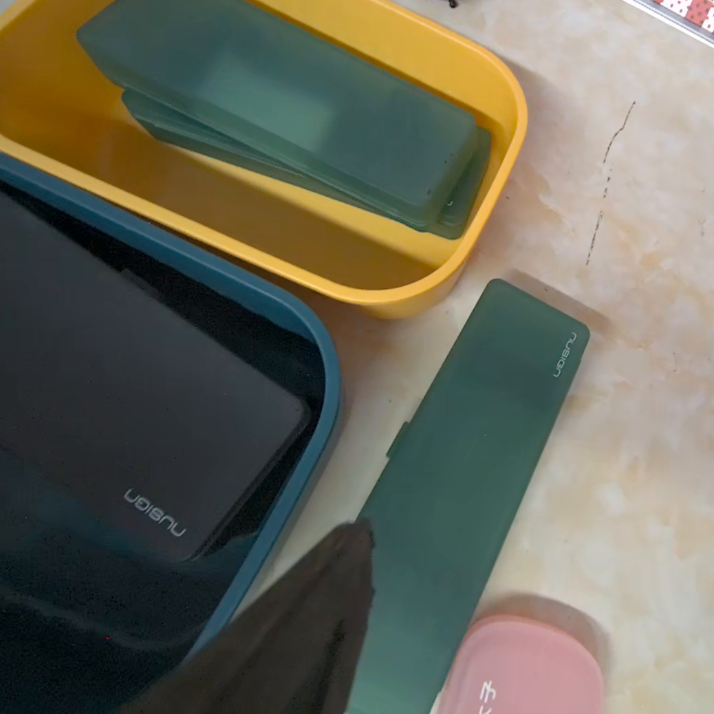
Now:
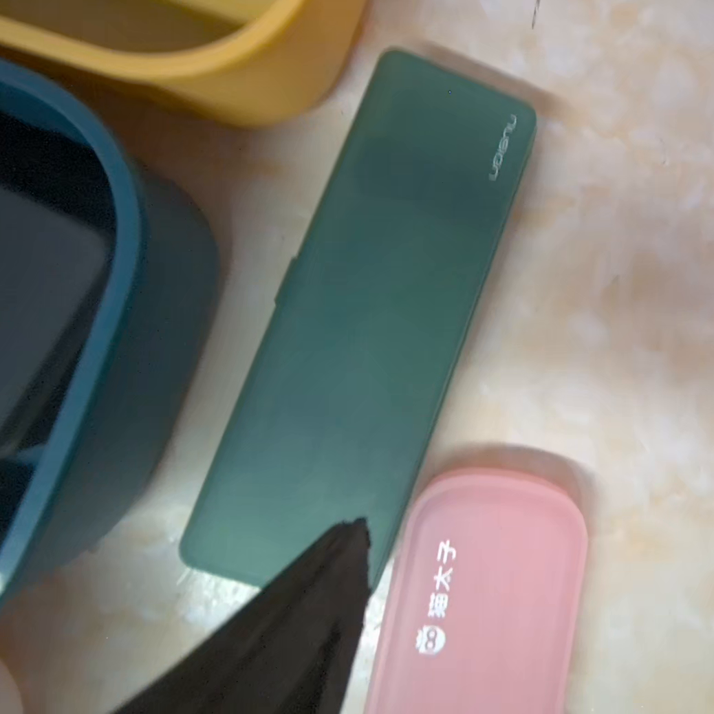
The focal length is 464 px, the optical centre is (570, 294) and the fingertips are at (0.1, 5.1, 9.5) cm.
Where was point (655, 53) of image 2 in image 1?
[672, 290]
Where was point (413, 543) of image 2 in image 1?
[461, 678]
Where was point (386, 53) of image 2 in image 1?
[491, 280]
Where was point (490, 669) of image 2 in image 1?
out of view
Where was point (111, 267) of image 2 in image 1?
[315, 426]
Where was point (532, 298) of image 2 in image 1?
[571, 468]
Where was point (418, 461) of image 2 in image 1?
[475, 601]
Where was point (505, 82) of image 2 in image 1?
[564, 301]
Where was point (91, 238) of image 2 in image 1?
[294, 400]
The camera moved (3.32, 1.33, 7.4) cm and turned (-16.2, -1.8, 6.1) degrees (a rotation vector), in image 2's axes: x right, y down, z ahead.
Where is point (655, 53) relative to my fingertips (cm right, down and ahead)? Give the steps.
Same point in image 1: (672, 290)
Lens distortion: small, but non-square pixels can throw off triangulation
Depth ≈ 23.8 cm
Right of the camera ≈ 4.4 cm
Down from the camera ≈ -11.5 cm
Offset = (right, down, depth) − fingertips = (4.4, -11.5, 23.8) − (0.1, 5.1, 9.5) = (4.3, -16.6, 14.3) cm
Between the fingers? no
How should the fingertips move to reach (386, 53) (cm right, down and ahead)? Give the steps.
Same point in image 1: (491, 280)
Lens distortion: small
Corrected for the turn = (491, 280) rotated by (16.2, 1.8, -6.1) degrees = (494, 153)
Disparity in x = 494 − 386 = 108 px
Pixels from centre = 494 − 570 = -76 px
Depth = (focal length × move right − pixels from centre × move ahead) / disparity = (464 × 3.32 − (-76) × 7.4) / 108 = (1540.48 − (-562.4)) / 108 = 2102.88 / 108 = 19.5 cm
Right of the camera ≈ -7.8 cm
Down from the camera ≈ -9.4 cm
Offset = (right, down, depth) − fingertips = (-7.8, -9.4, 19.5) − (0.1, 5.1, 9.5) = (-7.9, -14.5, 10.0) cm
Between the fingers? no
